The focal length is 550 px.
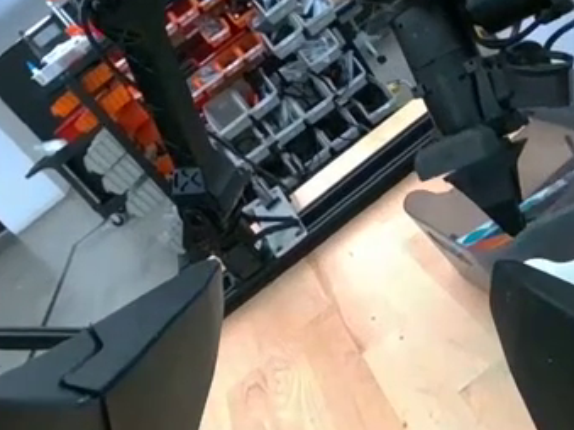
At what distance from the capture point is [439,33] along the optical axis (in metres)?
0.42

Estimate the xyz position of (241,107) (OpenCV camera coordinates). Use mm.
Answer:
(-190, -451, 2277)

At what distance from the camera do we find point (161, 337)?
0.07m

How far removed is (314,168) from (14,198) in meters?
3.67

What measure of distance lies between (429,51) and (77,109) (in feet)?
8.16

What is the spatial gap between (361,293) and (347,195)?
17.8 centimetres

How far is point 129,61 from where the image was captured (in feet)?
1.72

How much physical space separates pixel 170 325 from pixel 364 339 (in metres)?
0.44

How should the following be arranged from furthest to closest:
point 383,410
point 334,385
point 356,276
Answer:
point 356,276 > point 334,385 > point 383,410

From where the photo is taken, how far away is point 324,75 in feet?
7.56

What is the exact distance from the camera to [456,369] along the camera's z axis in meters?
0.41

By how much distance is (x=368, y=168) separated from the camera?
71.4 cm

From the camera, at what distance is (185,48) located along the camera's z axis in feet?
7.21

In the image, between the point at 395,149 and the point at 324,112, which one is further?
the point at 324,112

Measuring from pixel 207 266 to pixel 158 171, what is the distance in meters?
2.70

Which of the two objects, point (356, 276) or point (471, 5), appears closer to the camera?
point (471, 5)

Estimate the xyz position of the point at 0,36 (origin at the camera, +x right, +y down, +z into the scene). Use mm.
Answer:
(-2378, -1488, 4520)

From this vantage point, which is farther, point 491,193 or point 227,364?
point 227,364

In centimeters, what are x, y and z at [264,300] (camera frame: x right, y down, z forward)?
(-2.6, 10.2, 66.4)

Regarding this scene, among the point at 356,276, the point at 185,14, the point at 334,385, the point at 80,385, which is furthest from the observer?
the point at 185,14

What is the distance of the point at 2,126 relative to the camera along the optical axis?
4.72 meters

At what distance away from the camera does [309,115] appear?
7.453ft

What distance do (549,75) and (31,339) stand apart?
0.60m
